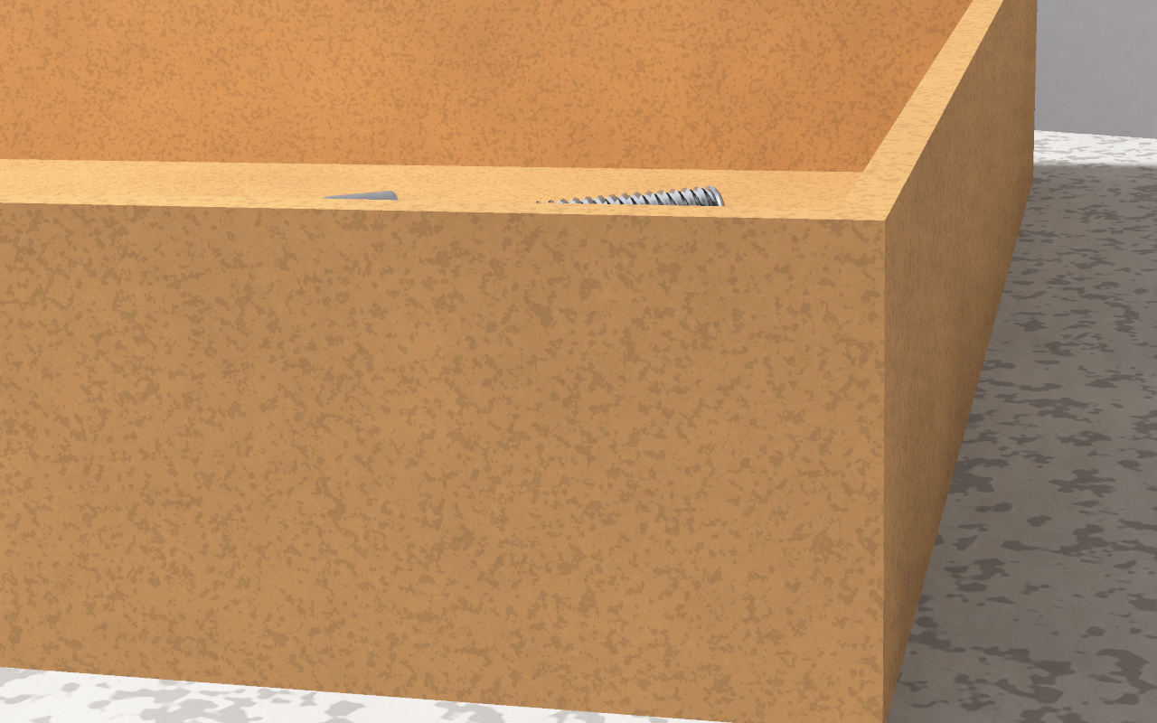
the spot at [418, 295] distance from lens: 31.7 centimeters
camera-to-spot at [512, 32] distance: 71.1 centimeters
camera depth of the spot at [682, 610]: 32.0 centimeters
the spot at [239, 221] camera distance: 32.1 centimeters
